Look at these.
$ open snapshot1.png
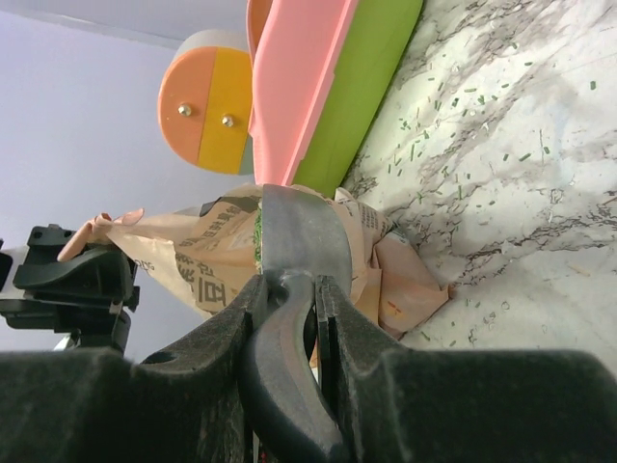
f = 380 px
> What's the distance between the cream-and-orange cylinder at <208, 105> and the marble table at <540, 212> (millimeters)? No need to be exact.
572 millimeters.
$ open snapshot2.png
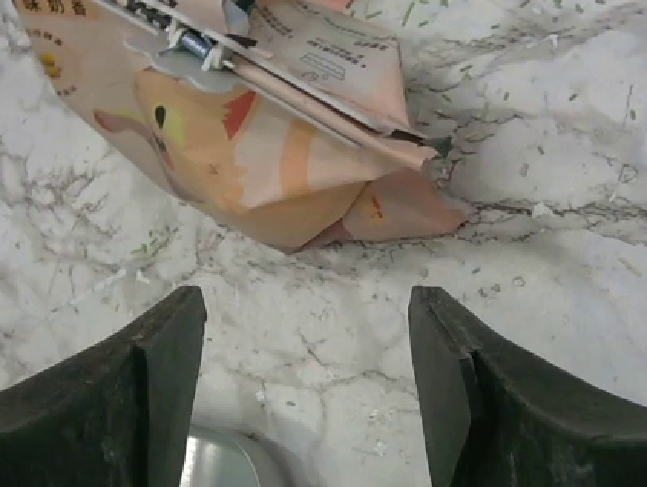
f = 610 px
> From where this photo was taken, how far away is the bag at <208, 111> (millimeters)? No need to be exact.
271 millimeters.
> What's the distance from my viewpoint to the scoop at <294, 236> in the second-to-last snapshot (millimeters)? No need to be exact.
159 millimeters.
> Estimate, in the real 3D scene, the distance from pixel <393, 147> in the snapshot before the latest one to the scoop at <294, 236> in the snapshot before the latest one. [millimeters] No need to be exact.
263 millimeters.
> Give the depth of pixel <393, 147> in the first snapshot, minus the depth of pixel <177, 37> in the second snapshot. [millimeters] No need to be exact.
163 millimeters.
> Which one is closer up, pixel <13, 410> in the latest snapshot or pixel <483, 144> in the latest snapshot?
Pixel <13, 410> in the latest snapshot.
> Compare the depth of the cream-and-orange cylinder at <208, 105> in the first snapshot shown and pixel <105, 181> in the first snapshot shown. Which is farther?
Pixel <105, 181> in the first snapshot shown.
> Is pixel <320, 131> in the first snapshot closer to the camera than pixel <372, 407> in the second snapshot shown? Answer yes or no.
No.
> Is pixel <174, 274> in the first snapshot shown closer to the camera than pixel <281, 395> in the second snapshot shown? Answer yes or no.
Yes.
